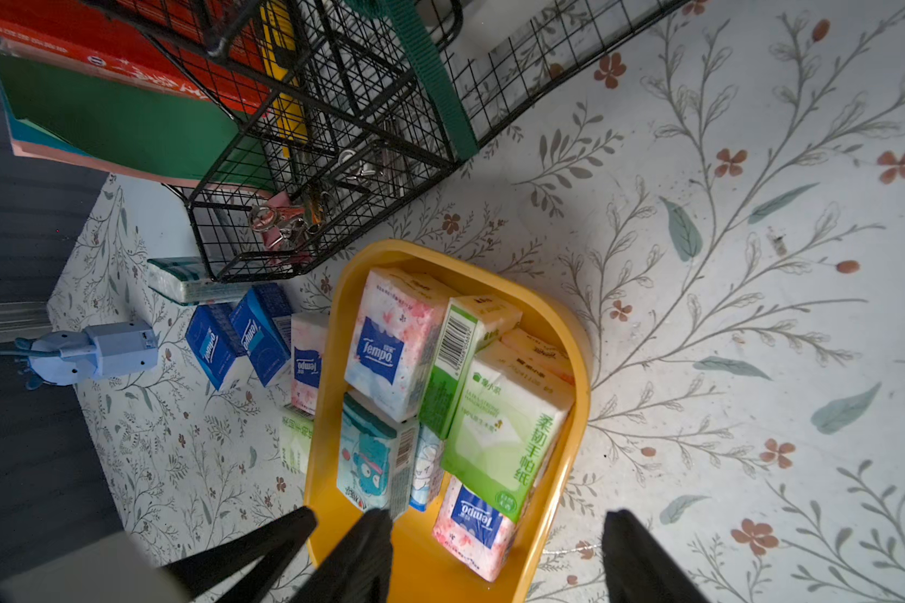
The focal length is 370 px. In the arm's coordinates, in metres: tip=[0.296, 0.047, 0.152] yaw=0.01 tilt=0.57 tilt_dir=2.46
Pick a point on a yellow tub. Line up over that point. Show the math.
Yellow tub: pixel (435, 585)
Going straight down, the gripper lands at: (582, 421)
Gap right in the image ≈ -0.122 m
Gap up in the image ≈ -0.160 m
Image right, in the arm's axes = (cos(yaw), sin(yaw)) = (cos(0.01), sin(0.01)) = (1.000, 0.010)
Image up, in the arm's axes = (-sin(yaw), cos(yaw)) = (-0.010, 1.000)
Move = gap right × image right + gap up × image up = -0.122 × (1.000, 0.010) + (-0.160) × (-0.010, 1.000) = (-0.120, -0.161) m
New position = tip + move = (0.296, 0.047) + (-0.120, -0.161) = (0.176, -0.114) m
Length of the move = √((-0.120)² + (-0.161)²) = 0.201 m
Lined up to begin with (within 0.02 m)? 0.201 ≥ 0.02, so no
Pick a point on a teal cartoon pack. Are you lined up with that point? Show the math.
Teal cartoon pack: pixel (377, 442)
Going straight down, the gripper lands at: (582, 421)
Gap right in the image ≈ -0.126 m
Gap up in the image ≈ -0.035 m
Image right, in the arm's axes = (cos(yaw), sin(yaw)) = (cos(0.01), sin(0.01)) = (1.000, 0.010)
Image up, in the arm's axes = (-sin(yaw), cos(yaw)) = (-0.010, 1.000)
Move = gap right × image right + gap up × image up = -0.126 × (1.000, 0.010) + (-0.035) × (-0.010, 1.000) = (-0.126, -0.036) m
New position = tip + move = (0.296, 0.047) + (-0.126, -0.036) = (0.170, 0.011) m
Length of the move = √((-0.126)² + (-0.036)²) = 0.131 m
Lined up (within 0.02 m)? 0.131 ≥ 0.02, so no
